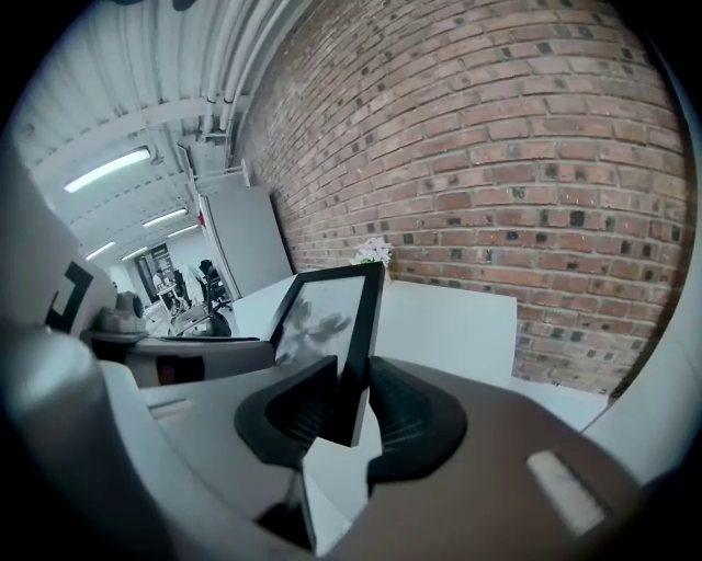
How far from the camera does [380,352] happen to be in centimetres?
34.1

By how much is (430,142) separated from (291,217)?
1093 mm

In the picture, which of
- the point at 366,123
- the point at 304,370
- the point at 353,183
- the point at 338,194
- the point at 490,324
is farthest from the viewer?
the point at 338,194

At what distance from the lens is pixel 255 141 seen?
1238 mm

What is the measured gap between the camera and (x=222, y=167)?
2114 millimetres

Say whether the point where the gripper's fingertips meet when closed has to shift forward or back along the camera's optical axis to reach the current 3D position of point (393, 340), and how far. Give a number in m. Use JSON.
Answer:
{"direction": "forward", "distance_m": 0.261}

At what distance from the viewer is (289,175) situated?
1016 millimetres

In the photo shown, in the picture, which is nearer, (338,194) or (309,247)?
(338,194)

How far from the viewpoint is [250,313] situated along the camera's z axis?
26.83 inches

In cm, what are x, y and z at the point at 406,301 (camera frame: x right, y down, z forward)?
(16.9, 8.2, 50.8)

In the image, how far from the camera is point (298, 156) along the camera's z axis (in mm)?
857

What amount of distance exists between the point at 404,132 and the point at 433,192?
23.0cm

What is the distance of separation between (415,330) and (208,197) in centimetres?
149.0

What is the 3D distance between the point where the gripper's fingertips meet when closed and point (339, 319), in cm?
3.4

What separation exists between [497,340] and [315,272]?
382 mm

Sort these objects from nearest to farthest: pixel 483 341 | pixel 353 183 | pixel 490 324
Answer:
pixel 483 341, pixel 490 324, pixel 353 183

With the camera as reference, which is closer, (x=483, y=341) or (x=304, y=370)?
(x=304, y=370)

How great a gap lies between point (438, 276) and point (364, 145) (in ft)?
1.91

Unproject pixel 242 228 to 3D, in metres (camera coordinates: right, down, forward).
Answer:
(-0.858, -0.371, 1.120)

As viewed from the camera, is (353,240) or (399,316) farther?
(353,240)

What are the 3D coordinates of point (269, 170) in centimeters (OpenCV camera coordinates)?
(-73.3, -92.4, 120.6)

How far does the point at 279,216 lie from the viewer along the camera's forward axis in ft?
4.52

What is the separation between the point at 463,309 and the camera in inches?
15.60

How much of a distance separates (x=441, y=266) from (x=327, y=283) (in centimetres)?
50.8

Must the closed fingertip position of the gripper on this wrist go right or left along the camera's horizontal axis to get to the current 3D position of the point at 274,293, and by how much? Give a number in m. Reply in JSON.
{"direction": "left", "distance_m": 0.440}

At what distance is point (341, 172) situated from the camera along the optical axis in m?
0.69

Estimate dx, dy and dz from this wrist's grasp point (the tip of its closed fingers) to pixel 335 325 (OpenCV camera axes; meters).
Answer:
(-0.008, -0.011, 0.027)
